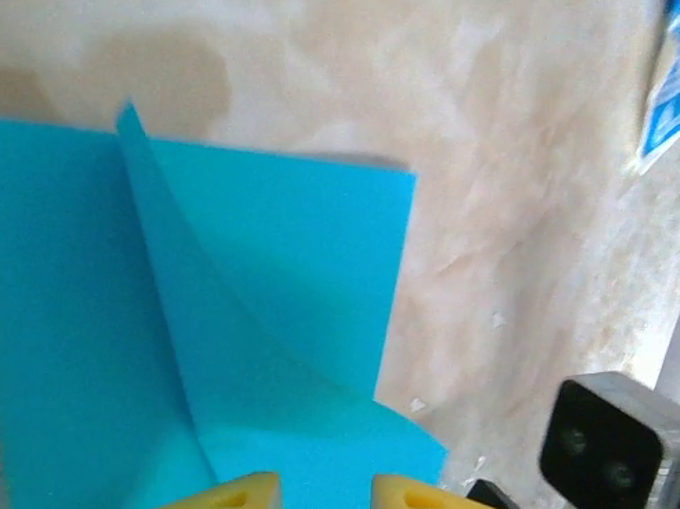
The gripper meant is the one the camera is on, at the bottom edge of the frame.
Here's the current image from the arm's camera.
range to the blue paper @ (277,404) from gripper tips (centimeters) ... 2.8
